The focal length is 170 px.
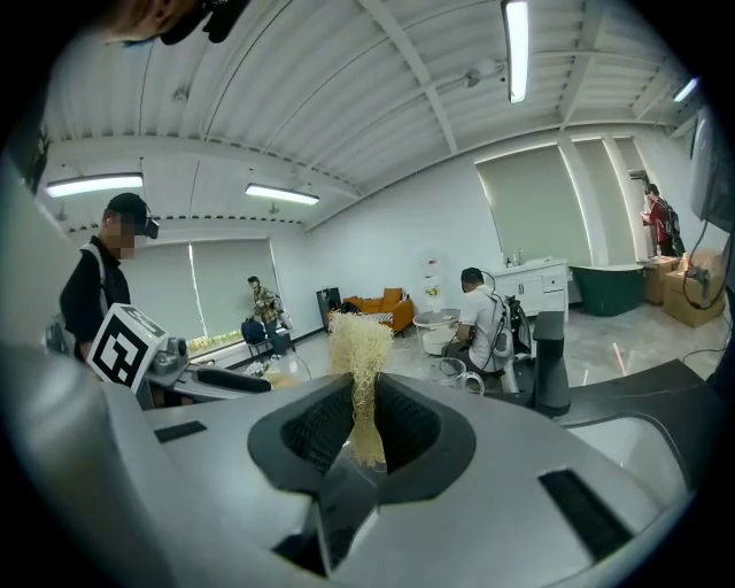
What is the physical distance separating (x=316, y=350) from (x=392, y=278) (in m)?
1.921

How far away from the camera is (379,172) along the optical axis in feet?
8.916

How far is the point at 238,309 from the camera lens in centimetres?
296.0

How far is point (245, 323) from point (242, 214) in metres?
2.110

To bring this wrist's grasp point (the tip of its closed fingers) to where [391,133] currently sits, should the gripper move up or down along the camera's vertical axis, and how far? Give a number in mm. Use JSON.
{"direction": "up", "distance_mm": 2092}

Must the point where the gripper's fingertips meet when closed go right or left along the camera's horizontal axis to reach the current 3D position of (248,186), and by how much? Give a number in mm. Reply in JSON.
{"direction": "left", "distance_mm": 1436}

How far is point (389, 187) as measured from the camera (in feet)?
9.647

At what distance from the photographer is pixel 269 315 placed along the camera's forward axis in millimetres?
2862

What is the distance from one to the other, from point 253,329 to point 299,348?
957 mm

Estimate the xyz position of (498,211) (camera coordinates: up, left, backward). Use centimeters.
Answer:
(117.1, -196.0, -210.4)

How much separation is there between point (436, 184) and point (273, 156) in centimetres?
245.8

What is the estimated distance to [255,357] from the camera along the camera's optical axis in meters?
2.793

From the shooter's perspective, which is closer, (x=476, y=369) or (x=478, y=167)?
(x=476, y=369)

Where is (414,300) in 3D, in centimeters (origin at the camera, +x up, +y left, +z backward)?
(-18.3, -83.8, -307.9)

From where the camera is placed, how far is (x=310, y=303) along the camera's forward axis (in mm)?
4094

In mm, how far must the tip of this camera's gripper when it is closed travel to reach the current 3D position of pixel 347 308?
3255

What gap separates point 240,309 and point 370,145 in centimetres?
363.2

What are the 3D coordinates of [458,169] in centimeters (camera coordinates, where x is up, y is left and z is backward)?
(193.8, -145.9, -226.7)

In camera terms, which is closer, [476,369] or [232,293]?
[476,369]

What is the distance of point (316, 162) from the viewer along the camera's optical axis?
6.666 ft

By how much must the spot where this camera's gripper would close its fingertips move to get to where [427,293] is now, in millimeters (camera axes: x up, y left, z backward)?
(13, -758, -1998)

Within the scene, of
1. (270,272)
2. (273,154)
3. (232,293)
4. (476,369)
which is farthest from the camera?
(270,272)

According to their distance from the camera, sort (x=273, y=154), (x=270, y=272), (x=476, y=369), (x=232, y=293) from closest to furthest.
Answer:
(x=476, y=369)
(x=273, y=154)
(x=232, y=293)
(x=270, y=272)

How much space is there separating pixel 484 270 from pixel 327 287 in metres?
3.321

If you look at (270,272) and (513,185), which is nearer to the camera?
(513,185)

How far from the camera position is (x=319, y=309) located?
13.899 feet

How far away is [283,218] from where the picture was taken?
11.815ft
